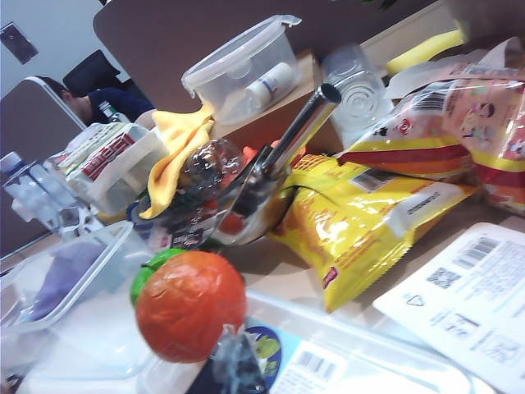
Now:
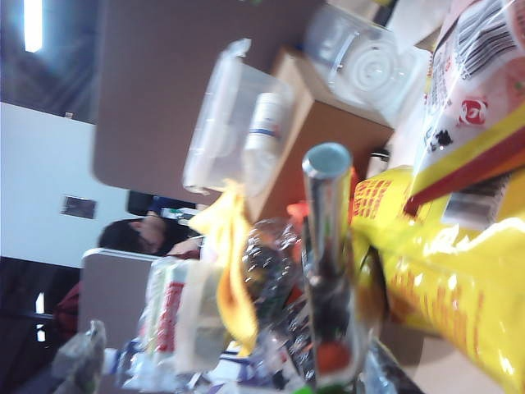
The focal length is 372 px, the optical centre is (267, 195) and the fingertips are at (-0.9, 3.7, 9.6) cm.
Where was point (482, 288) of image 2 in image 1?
[349, 214]
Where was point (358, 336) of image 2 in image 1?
[252, 223]
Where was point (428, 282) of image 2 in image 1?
[321, 205]
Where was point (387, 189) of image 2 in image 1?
[326, 161]
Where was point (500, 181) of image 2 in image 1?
[390, 177]
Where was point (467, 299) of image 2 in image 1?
[337, 216]
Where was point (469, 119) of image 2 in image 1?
[400, 129]
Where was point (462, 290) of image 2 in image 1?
[337, 212]
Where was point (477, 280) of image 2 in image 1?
[348, 210]
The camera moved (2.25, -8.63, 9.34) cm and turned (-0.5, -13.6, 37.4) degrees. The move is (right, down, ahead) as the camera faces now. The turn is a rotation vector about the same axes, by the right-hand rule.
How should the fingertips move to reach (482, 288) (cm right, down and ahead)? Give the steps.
Match in image 1: (349, 214)
Lens distortion: small
With the camera's turn undone = (349, 214) rotated by (0.5, 13.6, -37.4) degrees = (435, 125)
Disparity in y = 125 - 288 = -163 px
Pixels from centre = 125 - 195 = -70 px
Depth = (focal length × move down - pixels from centre × move ahead) / disparity = (372 × (-8.63) - (-70) × 9.34) / (-163) = (-3210.36 - (-653.8)) / (-163) = -2556.56 / (-163) = 15.7 cm
Right of the camera = (x - centre x) × depth / focal length = (482 - 267) × 15.7 / 372 = 9.1 cm
Down from the camera = (y - centre y) × depth / focal length = (288 - 195) × 15.7 / 372 = 3.9 cm
Offset = (right, down, depth) - fingertips = (9.1, 3.9, 15.7) - (-0.9, 3.7, 9.6) = (10.0, 0.2, 6.1) cm
Between the fingers? no
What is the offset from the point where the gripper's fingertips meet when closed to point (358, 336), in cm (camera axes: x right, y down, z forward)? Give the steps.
Match in image 1: (252, 223)
Lens distortion: small
With the camera's turn undone = (252, 223) rotated by (0.5, 13.6, -37.4) degrees = (355, 196)
Disparity in y = 196 - 336 = -140 px
Pixels from centre = 196 - 195 = 1 px
Depth = (focal length × move down - pixels from centre × move ahead) / disparity = (372 × (-8.63) - 1 × 9.34) / (-140) = (-3210.36 - 9.34) / (-140) = -3219.7 / (-140) = 23.0 cm
Right of the camera = (x - centre x) × depth / focal length = (358 - 267) × 23.0 / 372 = 5.6 cm
Down from the camera = (y - centre y) × depth / focal length = (336 - 195) × 23.0 / 372 = 8.7 cm
Offset = (right, down, depth) - fingertips = (5.6, 8.7, 23.0) - (-0.9, 3.7, 9.6) = (6.5, 5.0, 13.4) cm
Between the fingers? no
